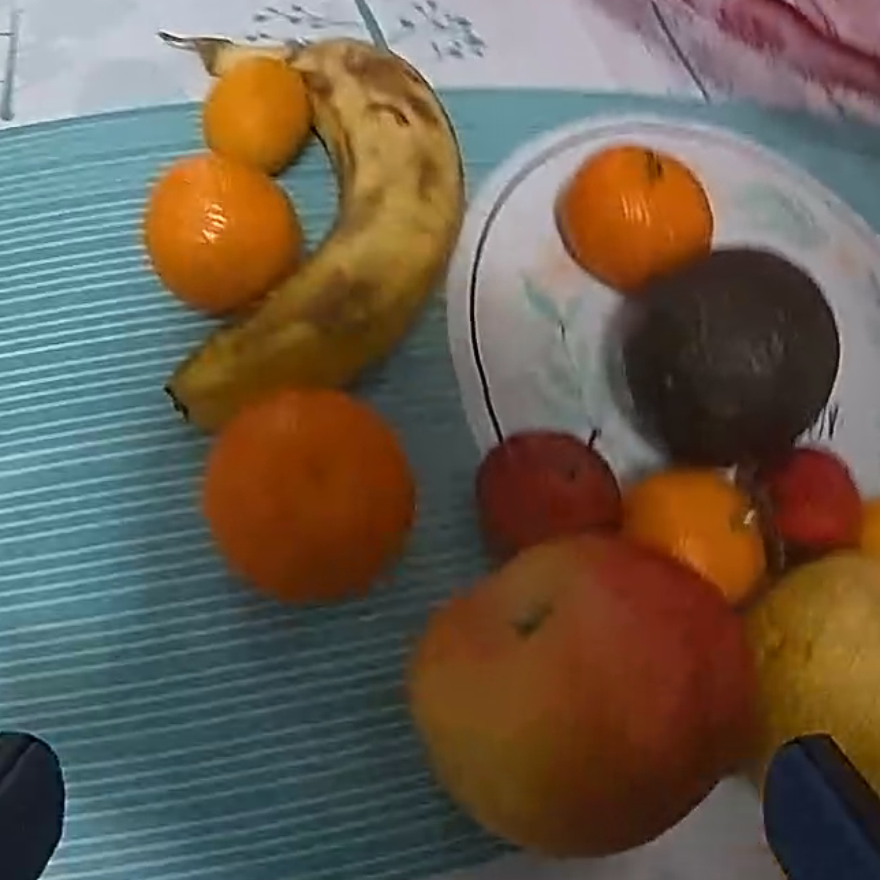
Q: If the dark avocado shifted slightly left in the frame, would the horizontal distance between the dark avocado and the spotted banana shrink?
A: yes
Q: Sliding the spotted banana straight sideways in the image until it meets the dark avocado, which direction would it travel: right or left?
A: right
